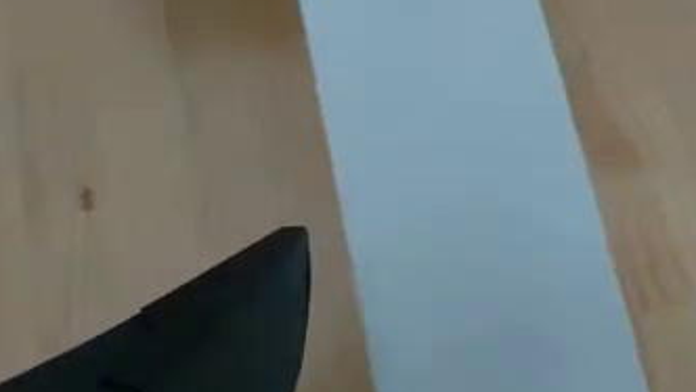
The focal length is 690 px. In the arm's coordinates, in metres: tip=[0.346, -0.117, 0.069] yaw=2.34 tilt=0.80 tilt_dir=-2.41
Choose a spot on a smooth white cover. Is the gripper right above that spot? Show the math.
Smooth white cover: pixel (464, 143)
Where the gripper would land: (487, 293)
Error right in the image ≈ -0.004 m
Error up in the image ≈ 0.029 m
Image right, in the arm's axes = (cos(yaw), sin(yaw)) = (cos(2.34), sin(2.34)) = (-0.696, 0.718)
Image up, in the arm's axes = (-sin(yaw), cos(yaw)) = (-0.718, -0.696)
Move = error right × image right + error up × image up = -0.004 × (-0.696, 0.718) + 0.029 × (-0.718, -0.696) = (-0.018, -0.023) m
New position = tip + move = (0.346, -0.117) + (-0.018, -0.023) = (0.328, -0.140) m
Length of the move = √((-0.018)² + (-0.023)²) = 0.029 m
Lined up (within 0.02 m)? 0.029 ≥ 0.02, so no
